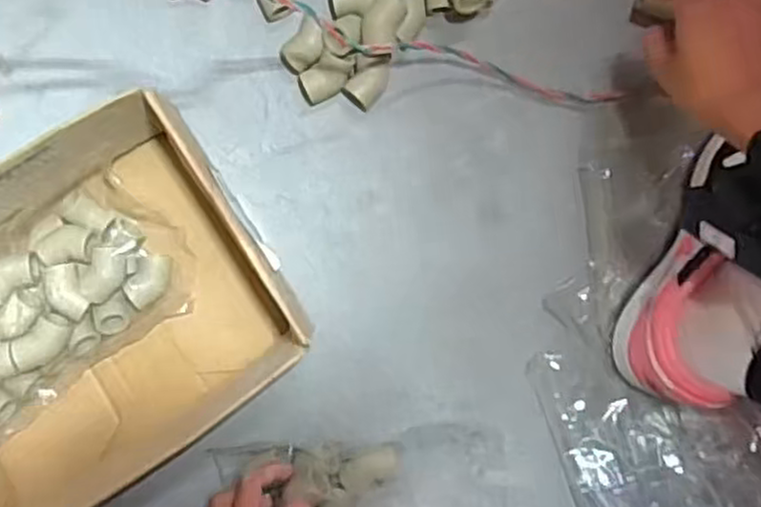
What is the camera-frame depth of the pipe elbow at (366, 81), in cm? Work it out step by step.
Edge pixels: (386, 57), (357, 107)
Actual span across the line of sight ≈ 4.8 cm
Span in the image = √((386 - 357)² + (107 - 57)²) = 58 px
Focal length ≈ 730 px
Depth = focal length · actual span / span in the image = 730 · 4.8 / 58 = 60.4 cm
